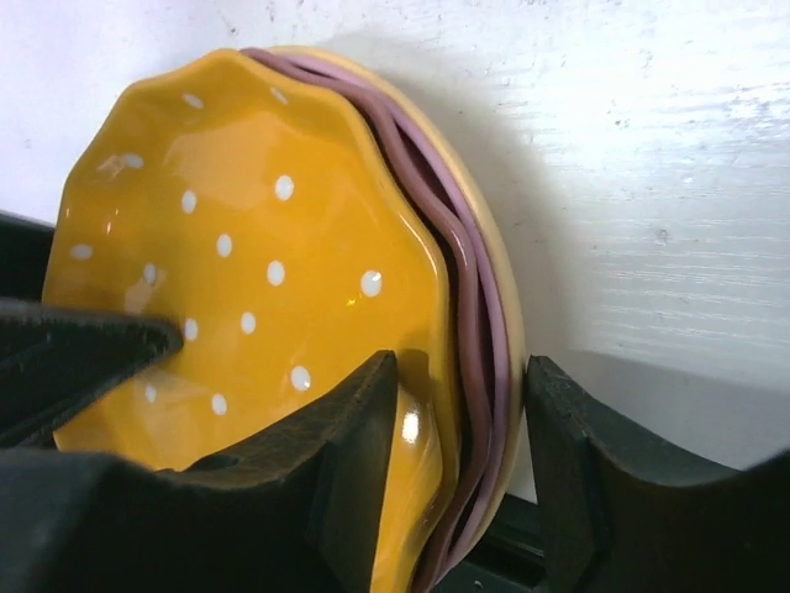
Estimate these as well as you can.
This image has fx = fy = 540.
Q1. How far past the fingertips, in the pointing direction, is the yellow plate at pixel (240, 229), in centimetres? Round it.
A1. 5 cm

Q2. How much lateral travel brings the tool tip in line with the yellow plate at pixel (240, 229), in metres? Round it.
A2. Left by 0.07 m

